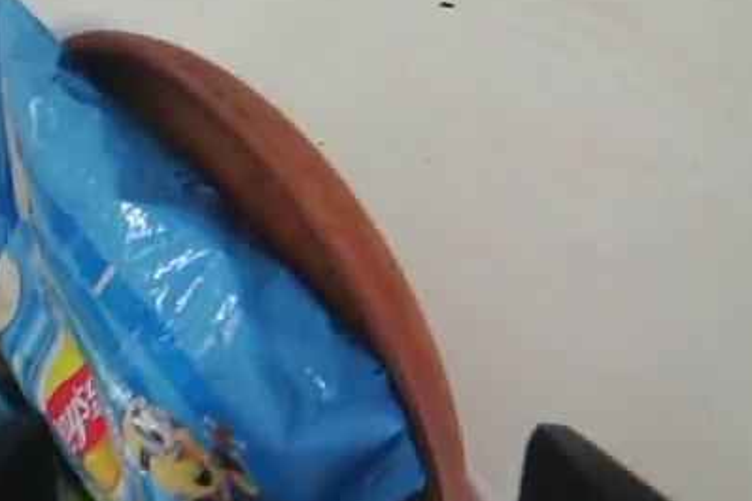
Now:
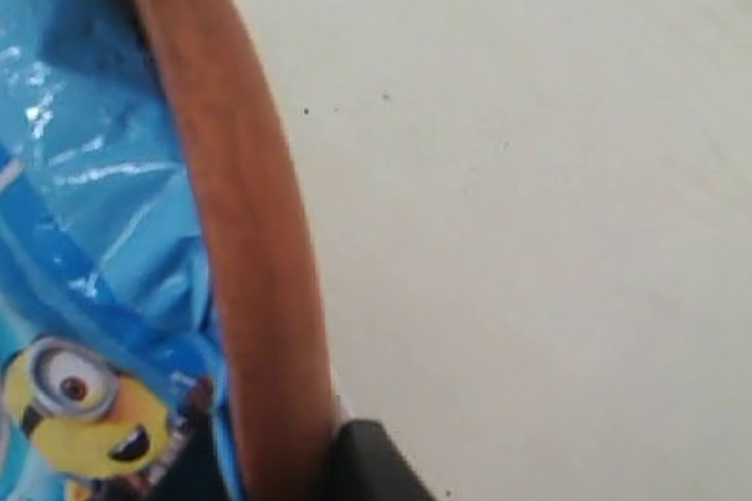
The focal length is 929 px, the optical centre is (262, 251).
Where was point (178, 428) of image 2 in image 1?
moved
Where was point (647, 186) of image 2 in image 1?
[548, 168]
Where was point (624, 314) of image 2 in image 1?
[558, 276]
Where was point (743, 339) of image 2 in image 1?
[658, 273]
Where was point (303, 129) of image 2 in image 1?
hidden
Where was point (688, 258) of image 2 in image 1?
[597, 218]
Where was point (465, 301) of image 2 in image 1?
[428, 298]
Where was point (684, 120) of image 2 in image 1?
[564, 108]
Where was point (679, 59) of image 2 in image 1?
[546, 61]
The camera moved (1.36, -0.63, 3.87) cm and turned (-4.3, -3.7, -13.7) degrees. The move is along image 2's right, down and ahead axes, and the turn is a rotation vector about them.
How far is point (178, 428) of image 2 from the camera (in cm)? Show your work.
In image 1: it moved, so can't triangulate
Depth by eye ≈ 11.4 cm
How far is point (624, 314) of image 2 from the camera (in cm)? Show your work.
In image 1: (558, 276)
Lens distortion: small
Corrected for the turn = (558, 276) rotated by (4.3, 3.7, 13.7) degrees = (618, 285)
Shift in y = 285 − 314 = -29 px
Pixels from centre = 285 − 251 = 34 px
Depth = (focal length × move down − pixels from centre × move ahead) ÷ shift = (929 × (-0.63) − 34 × 3.87) ÷ (-29) = (-585.27 − 131.58) ÷ (-29) = -716.85 ÷ (-29) = 24.7 cm
